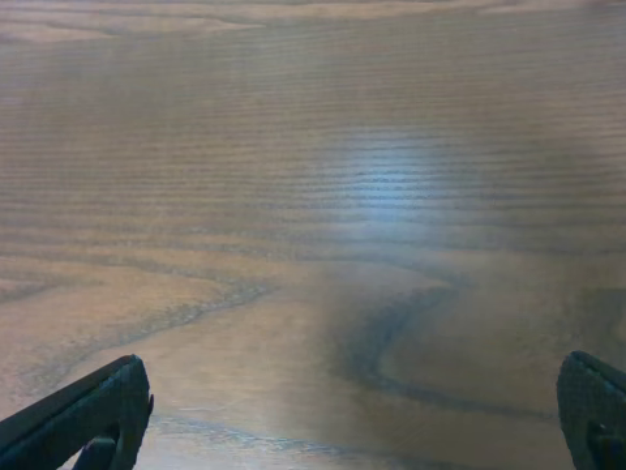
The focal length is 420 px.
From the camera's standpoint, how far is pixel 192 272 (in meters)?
0.208

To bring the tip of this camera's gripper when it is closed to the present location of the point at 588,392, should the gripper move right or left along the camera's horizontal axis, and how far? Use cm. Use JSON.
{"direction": "right", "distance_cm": 4.7}

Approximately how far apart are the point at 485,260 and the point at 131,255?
172 millimetres

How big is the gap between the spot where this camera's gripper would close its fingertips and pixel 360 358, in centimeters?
8.4

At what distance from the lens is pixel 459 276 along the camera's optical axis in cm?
18.4

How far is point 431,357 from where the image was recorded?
17.1cm

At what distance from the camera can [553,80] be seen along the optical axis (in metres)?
0.222

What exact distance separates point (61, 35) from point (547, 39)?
324 mm

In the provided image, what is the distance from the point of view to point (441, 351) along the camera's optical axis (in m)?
0.171

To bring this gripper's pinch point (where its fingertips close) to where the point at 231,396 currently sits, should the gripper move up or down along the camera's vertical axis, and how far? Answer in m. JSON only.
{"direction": "down", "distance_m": 0.033}

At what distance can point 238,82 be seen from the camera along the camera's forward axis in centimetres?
26.1

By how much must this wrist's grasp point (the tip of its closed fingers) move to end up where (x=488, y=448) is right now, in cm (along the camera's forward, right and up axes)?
(5.8, 5.8, -4.5)

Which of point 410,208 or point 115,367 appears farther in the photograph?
point 410,208

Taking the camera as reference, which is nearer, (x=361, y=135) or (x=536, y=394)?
(x=536, y=394)

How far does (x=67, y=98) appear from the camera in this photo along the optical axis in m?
0.280

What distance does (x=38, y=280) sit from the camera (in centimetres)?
22.2

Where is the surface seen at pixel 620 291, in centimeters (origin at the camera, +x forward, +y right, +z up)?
(16.8, 13.0, -2.4)

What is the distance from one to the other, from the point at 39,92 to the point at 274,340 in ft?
0.772

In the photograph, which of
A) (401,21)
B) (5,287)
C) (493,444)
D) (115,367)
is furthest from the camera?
(401,21)

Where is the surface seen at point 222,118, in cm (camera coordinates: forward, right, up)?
(25.0, -5.2, 6.8)

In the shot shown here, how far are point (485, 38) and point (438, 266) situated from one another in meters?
0.150

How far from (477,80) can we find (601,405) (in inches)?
7.88

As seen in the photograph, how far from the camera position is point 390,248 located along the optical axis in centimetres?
19.5

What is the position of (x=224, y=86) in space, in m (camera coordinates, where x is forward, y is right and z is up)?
(0.261, -0.053, 0.090)

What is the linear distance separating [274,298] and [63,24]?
27.3cm

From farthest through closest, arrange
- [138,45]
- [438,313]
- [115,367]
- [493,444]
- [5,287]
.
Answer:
[138,45] → [5,287] → [438,313] → [493,444] → [115,367]

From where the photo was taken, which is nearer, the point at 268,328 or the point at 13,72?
the point at 268,328
